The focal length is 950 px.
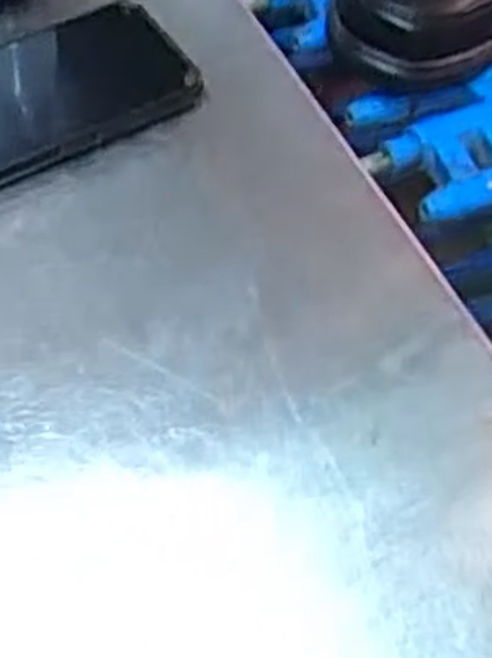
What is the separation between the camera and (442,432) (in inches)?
14.26

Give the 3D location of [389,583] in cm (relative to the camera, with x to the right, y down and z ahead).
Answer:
(4.9, 8.7, 32.7)

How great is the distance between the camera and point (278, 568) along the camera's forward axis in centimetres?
33.2

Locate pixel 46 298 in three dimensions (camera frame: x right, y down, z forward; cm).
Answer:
(-8.4, -1.3, 39.9)

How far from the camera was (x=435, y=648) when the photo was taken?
314 mm

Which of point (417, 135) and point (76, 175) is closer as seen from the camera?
point (76, 175)

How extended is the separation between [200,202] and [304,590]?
0.18 metres

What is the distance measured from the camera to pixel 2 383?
373 millimetres

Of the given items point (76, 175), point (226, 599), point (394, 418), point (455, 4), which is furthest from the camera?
point (455, 4)

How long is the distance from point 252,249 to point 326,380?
72 millimetres

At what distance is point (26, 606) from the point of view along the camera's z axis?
332 mm

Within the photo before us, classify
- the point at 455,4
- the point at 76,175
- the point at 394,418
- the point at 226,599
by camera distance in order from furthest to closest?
1. the point at 455,4
2. the point at 76,175
3. the point at 394,418
4. the point at 226,599

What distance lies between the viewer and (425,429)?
1.189ft

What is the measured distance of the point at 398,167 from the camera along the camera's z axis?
49.4 cm

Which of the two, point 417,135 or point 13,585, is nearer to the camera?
point 13,585

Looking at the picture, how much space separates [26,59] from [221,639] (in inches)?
11.70

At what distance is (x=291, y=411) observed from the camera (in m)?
0.37

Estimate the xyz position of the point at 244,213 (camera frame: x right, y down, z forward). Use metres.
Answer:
(-0.001, -0.051, 0.422)

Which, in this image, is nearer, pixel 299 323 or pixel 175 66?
pixel 299 323

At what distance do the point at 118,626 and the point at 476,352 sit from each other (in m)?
0.17

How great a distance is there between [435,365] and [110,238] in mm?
149

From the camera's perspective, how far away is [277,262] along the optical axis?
40.8 cm
